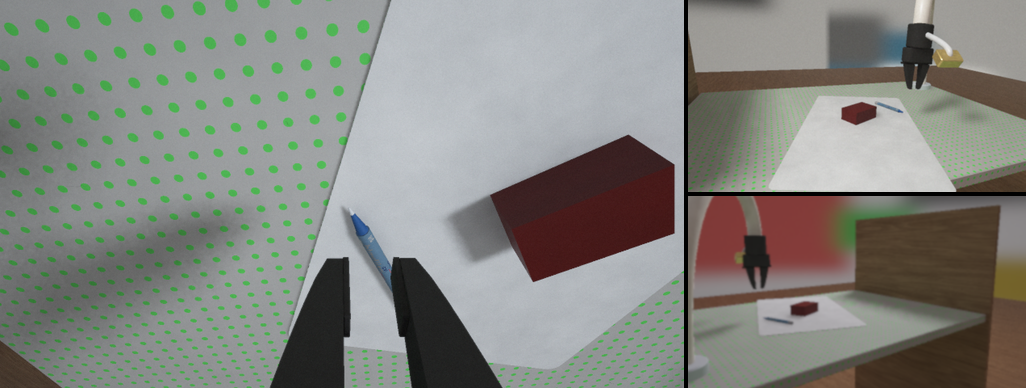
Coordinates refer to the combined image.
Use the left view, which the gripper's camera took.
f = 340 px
**Looking at this photo, what's the depth of the block seen at [589, 208]?**
20.0 cm

**Looking at this photo, what's the depth of the pen seen at [372, 247]?**
25.0 cm

**Looking at this photo, what's the depth of the point at [520, 122]?**
20.4 cm

**Looking at this photo, what's the depth of the point at [406, 228]?**
25.5 cm

**Looking at this photo, what's the depth of the point at [109, 318]?**
31.5 cm

**Looking at this photo, what's the depth of the point at [464, 136]?**
20.9 cm

**Report the depth value at the point at [98, 79].**
18.4 cm

